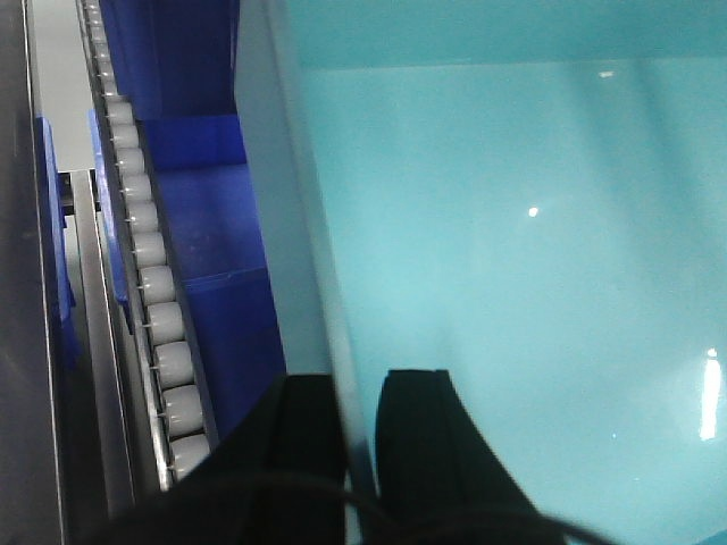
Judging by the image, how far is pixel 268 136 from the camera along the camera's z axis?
0.160 m

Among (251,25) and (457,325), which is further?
(457,325)

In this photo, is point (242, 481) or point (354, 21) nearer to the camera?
point (242, 481)

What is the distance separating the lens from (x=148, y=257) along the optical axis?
46.2 centimetres

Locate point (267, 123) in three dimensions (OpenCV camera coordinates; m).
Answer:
(-0.023, -0.035, 0.159)

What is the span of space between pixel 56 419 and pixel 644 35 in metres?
0.370

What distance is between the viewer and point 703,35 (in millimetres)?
269

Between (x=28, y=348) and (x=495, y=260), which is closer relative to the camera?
(x=495, y=260)

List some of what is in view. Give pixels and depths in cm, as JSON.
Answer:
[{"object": "pale sky-blue smooth plastic bin", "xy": [510, 227], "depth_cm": 23.2}, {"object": "pale blue bin", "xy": [534, 284], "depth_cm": 23.0}]

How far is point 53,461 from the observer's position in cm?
31.9

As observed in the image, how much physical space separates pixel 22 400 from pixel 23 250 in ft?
0.356

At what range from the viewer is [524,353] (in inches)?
8.73

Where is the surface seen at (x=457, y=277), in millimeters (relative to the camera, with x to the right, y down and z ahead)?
(43, 12, 222)

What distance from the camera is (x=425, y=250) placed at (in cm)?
22.2

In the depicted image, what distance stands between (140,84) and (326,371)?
1.492ft

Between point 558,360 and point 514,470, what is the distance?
0.047 metres

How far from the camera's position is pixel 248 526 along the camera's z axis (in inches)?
2.68

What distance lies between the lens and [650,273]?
0.247 meters
